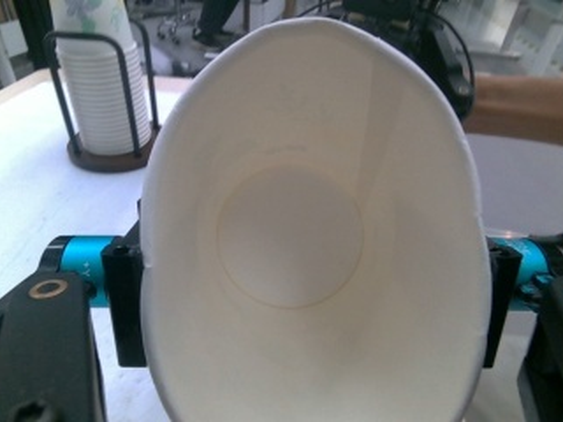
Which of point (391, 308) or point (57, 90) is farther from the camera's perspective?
point (57, 90)

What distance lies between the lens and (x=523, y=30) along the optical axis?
334.9cm

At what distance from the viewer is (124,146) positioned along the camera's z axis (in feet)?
1.250

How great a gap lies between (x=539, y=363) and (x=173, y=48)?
2.954 meters

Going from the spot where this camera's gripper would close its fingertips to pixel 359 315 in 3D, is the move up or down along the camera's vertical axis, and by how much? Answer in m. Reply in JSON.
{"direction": "down", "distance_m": 0.018}

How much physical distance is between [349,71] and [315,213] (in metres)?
0.035

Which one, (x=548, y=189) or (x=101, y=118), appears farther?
(x=548, y=189)

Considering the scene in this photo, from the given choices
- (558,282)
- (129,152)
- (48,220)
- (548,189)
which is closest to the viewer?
(558,282)

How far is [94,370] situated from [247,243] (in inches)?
2.04

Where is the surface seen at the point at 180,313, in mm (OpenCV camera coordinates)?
(-21, 21, 78)

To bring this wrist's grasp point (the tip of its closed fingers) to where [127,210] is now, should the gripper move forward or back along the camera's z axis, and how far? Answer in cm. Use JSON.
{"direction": "forward", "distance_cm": 21.9}

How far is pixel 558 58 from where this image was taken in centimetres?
302.7

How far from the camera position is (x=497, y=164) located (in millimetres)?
1657

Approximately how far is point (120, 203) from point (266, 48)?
302 millimetres

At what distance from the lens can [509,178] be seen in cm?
157.3

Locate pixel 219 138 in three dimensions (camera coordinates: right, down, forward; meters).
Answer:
(-0.014, -0.016, 0.081)

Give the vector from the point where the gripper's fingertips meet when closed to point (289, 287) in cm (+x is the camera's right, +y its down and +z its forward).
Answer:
(-0.1, 1.3, -1.3)

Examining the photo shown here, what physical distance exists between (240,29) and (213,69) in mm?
3259

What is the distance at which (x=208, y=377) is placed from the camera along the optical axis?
3.05 inches

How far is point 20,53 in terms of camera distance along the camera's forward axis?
1.789 m

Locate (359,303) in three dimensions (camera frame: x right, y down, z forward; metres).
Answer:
(0.019, 0.022, 0.093)

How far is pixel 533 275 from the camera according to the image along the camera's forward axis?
8.4 centimetres

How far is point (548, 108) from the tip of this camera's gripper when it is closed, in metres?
0.304

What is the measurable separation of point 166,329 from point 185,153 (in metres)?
0.035

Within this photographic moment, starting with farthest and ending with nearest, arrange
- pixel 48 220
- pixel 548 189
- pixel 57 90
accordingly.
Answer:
pixel 548 189 > pixel 57 90 > pixel 48 220

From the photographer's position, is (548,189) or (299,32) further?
(548,189)

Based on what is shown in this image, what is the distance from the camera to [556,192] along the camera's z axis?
4.949 feet
